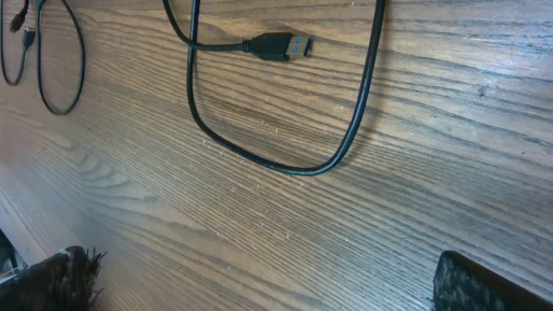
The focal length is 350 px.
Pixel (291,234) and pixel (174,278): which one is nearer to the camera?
pixel (291,234)
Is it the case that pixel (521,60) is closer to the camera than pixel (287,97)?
Yes.
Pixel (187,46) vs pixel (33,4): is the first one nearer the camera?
Yes.
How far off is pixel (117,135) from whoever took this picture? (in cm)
35.5
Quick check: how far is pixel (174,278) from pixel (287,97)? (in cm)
20.5
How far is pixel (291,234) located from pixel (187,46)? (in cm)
16.5
